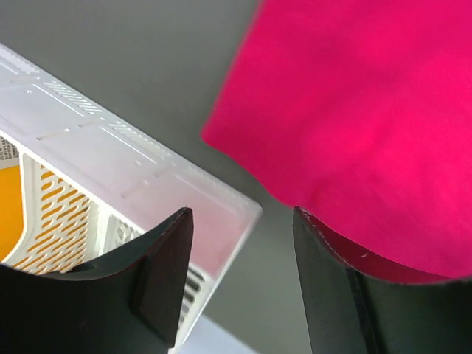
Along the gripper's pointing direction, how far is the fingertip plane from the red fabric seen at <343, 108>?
7.2 cm.

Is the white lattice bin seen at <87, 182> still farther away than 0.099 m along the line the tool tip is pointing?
No.

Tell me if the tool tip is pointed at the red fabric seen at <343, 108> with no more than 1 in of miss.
No.

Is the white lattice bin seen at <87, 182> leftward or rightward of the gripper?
Left.

